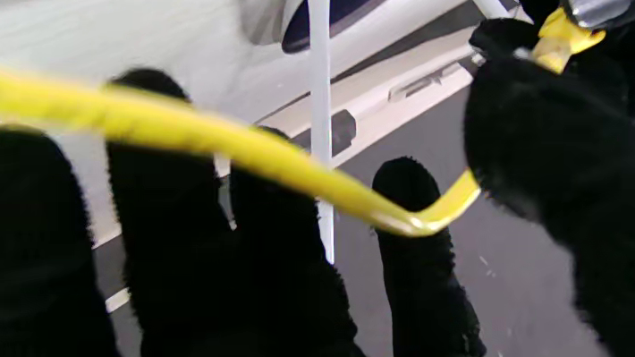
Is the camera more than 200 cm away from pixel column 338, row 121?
no
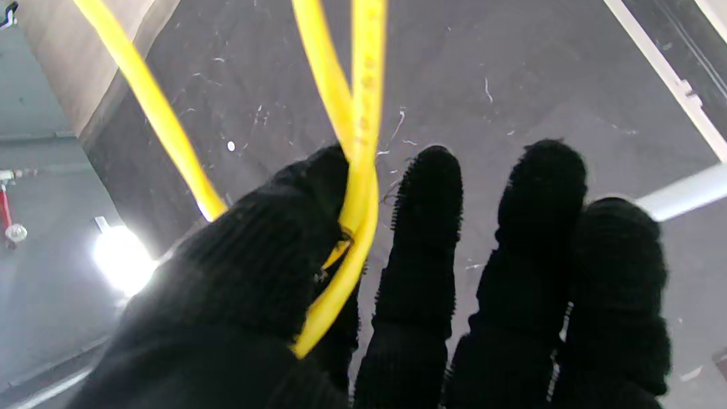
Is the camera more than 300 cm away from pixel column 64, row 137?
no
